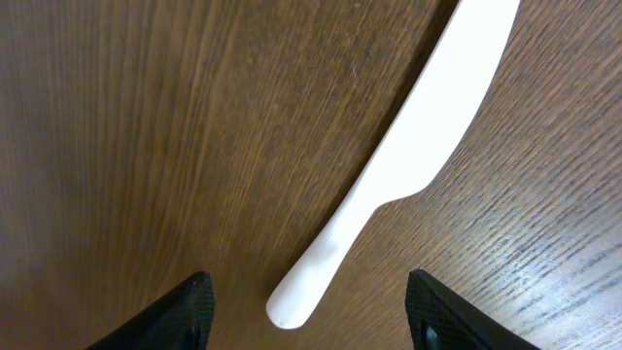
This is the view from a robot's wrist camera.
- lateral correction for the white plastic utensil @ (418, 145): right by 4 centimetres
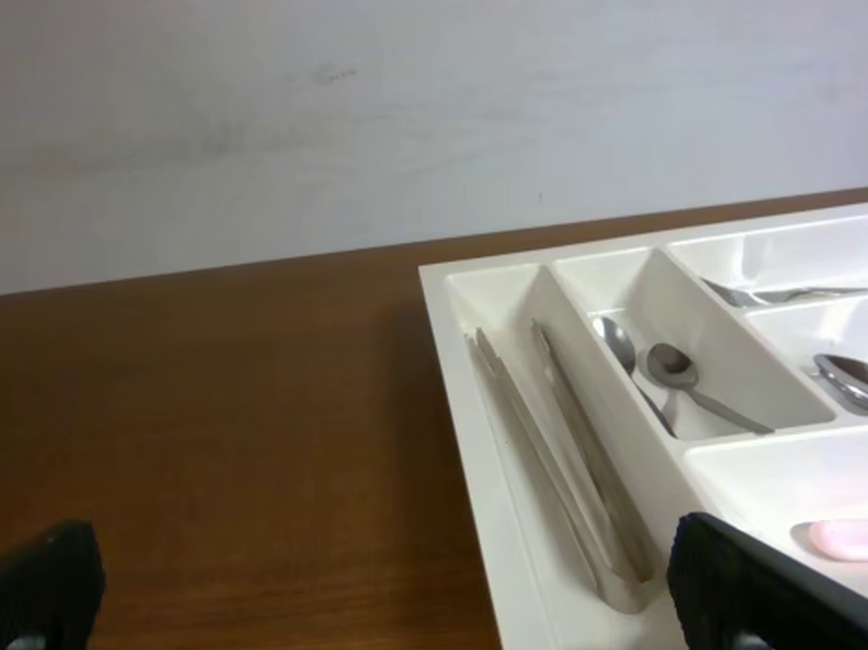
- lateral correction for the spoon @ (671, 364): right by 18 centimetres
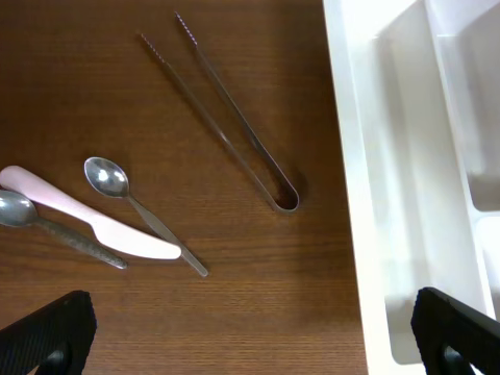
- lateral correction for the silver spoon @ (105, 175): left by 13 centimetres
